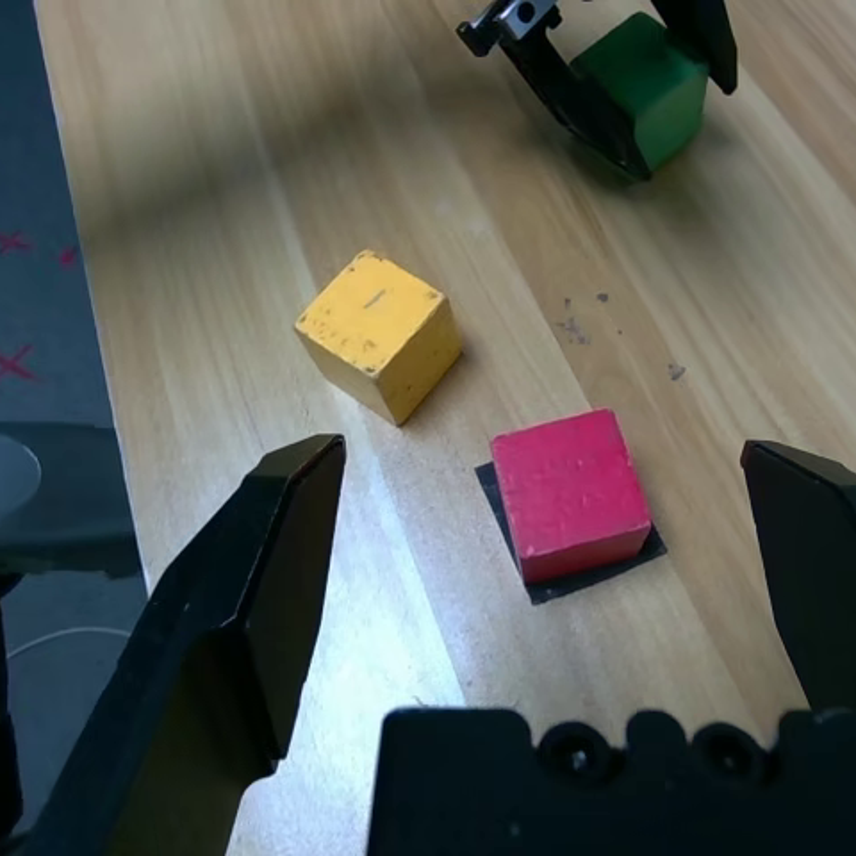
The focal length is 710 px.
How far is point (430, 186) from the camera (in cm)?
31.3
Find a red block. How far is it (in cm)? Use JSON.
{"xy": [575, 503], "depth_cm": 20.8}
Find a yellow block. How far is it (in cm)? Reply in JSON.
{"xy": [377, 330], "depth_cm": 24.3}
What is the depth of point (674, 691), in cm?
22.1
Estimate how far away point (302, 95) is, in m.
0.34
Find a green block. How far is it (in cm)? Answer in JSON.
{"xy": [655, 81], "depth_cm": 28.1}
